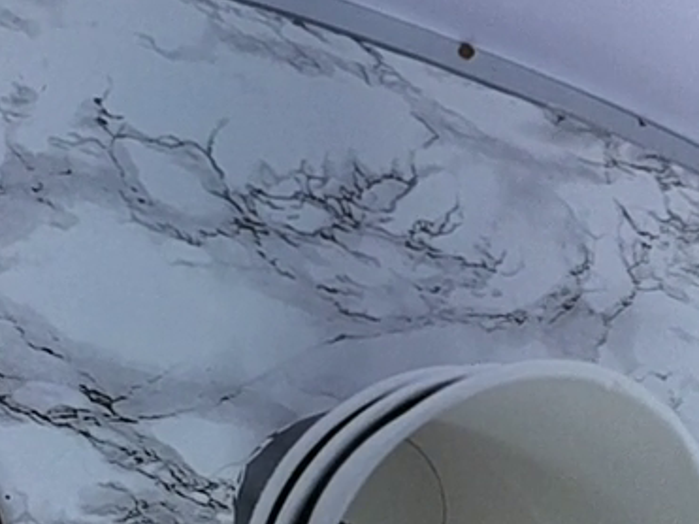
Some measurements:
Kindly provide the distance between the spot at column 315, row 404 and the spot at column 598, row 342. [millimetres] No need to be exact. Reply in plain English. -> About 150 mm.
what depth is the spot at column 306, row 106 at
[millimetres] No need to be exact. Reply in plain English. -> Approximately 290 mm.
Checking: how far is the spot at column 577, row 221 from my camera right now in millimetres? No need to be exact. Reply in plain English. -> 326 mm.
